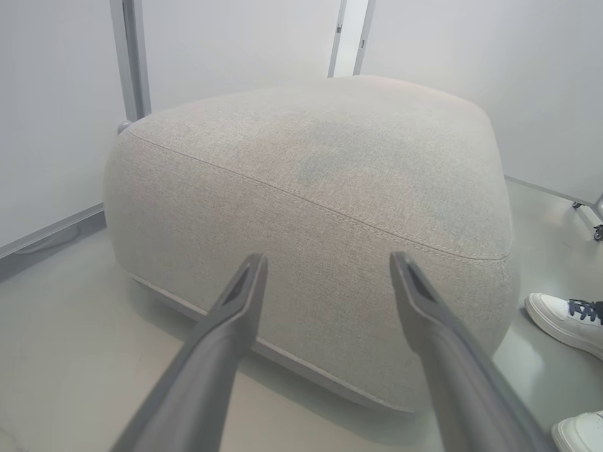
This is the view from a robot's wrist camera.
the point at (390, 427) depth = 45.1cm
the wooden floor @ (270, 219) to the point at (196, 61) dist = Wooden floor not visible
direct distance the seat @ (321, 157)–the point at (90, 56) = 53.1cm
